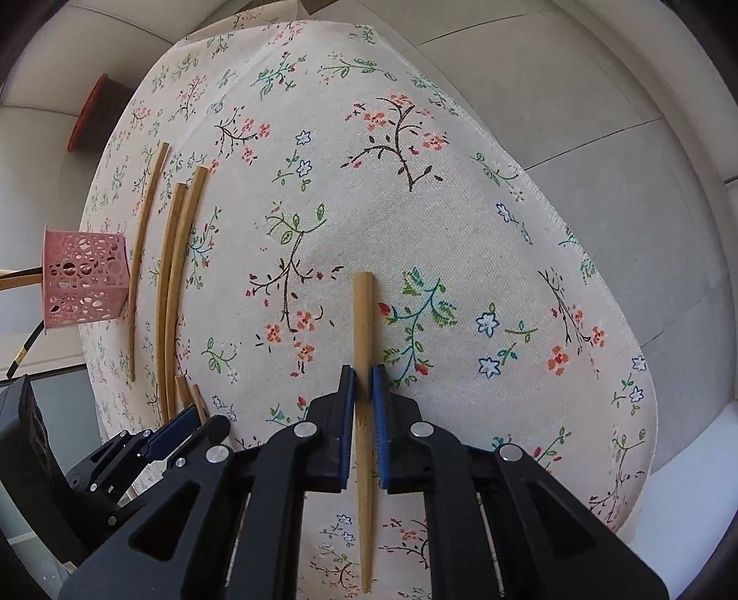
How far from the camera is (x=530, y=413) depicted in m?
0.099

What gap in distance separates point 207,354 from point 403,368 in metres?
0.128

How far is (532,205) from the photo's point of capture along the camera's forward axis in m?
0.122

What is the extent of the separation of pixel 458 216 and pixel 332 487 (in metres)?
0.105

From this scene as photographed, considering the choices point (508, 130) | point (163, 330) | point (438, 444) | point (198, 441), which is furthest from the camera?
point (508, 130)

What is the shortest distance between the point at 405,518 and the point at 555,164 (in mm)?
428

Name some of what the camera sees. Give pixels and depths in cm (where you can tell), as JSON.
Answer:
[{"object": "red stool", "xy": [90, 116]}, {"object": "chopstick", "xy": [362, 314], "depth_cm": 11.9}]

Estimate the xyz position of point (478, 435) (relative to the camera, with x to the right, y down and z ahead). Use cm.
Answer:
(5.0, 5.7, 10.8)

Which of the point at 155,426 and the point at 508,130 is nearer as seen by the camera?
the point at 155,426

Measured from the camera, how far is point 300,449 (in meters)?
0.072

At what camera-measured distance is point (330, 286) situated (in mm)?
128

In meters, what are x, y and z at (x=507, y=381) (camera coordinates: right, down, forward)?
(0.059, 0.031, 0.103)

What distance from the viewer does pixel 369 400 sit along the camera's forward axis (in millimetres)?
121

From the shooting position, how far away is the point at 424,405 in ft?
0.383

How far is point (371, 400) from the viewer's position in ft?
0.397

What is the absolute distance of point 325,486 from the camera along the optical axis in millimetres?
67

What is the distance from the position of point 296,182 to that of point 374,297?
0.071 metres

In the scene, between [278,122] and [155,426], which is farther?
[155,426]
